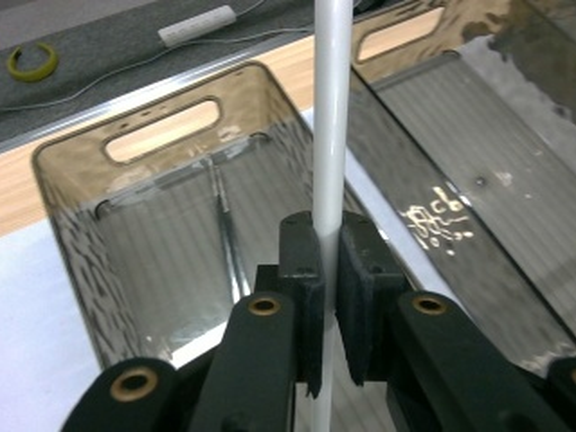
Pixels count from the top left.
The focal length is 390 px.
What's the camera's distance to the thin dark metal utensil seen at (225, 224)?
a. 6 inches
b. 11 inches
b
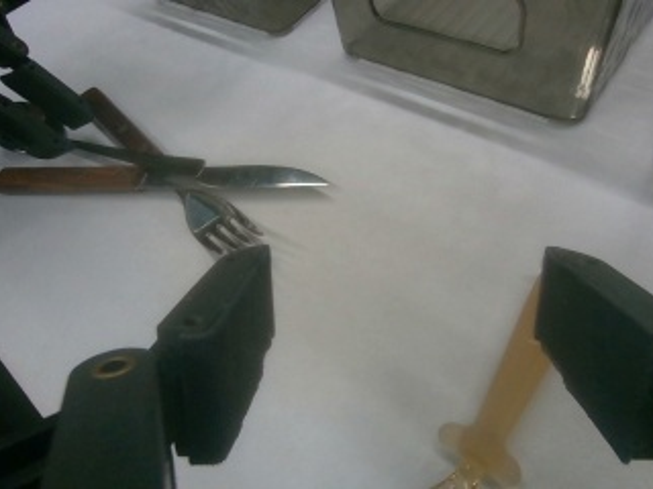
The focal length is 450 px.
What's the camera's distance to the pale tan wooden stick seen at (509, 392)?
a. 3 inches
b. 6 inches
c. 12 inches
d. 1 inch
b
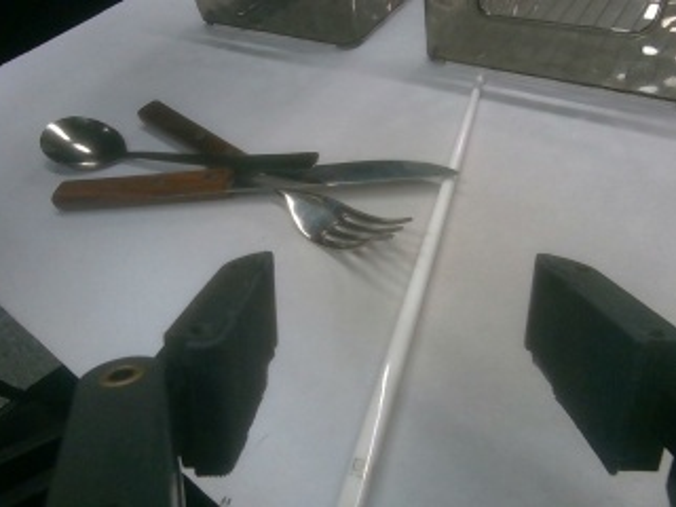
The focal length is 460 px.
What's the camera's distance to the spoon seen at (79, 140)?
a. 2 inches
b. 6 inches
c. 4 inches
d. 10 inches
d
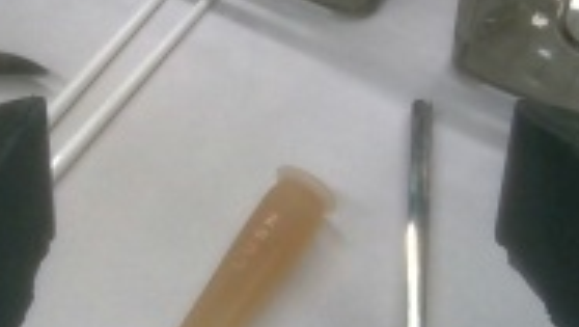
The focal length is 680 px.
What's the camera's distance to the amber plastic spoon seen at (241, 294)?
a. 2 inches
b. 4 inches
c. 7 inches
c
